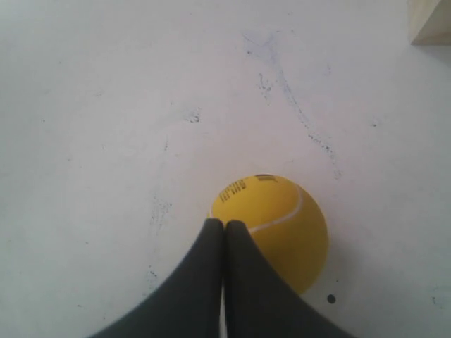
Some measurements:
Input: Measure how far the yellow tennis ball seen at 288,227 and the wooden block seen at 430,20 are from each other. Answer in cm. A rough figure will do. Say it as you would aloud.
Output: fifteen centimetres
